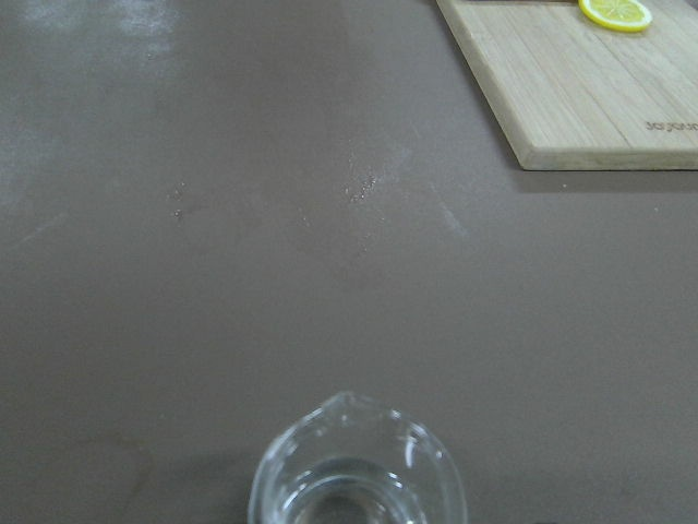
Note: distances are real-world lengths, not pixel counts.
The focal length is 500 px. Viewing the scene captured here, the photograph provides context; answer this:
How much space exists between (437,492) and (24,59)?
0.38 metres

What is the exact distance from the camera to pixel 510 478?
7.29 inches

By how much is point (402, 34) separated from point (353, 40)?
45 millimetres

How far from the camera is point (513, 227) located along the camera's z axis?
27.5cm

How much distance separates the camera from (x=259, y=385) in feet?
0.66

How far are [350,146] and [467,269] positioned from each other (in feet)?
0.37

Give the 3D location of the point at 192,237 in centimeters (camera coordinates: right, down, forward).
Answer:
(-7.9, -1.2, 25.2)

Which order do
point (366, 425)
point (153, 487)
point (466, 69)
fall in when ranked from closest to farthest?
1. point (153, 487)
2. point (366, 425)
3. point (466, 69)

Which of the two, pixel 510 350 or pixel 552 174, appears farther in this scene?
pixel 552 174

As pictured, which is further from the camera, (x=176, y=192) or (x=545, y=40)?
(x=545, y=40)

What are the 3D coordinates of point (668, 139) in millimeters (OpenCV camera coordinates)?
(198, -76, 314)

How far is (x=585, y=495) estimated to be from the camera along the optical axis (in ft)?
0.60

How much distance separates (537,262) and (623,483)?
0.357ft

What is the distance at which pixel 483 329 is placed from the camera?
0.23m

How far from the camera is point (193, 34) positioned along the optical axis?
1.293 feet

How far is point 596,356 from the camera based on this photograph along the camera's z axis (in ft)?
0.73

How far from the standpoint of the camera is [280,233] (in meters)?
0.26

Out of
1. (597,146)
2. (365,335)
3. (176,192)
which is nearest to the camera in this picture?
(365,335)

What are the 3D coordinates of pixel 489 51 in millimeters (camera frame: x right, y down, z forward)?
(103, -155, 375)

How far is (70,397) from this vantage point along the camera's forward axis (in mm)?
192

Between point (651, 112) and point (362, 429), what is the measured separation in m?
0.29

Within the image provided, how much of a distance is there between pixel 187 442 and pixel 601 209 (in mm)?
250

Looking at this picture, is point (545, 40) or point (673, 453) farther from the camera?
point (545, 40)
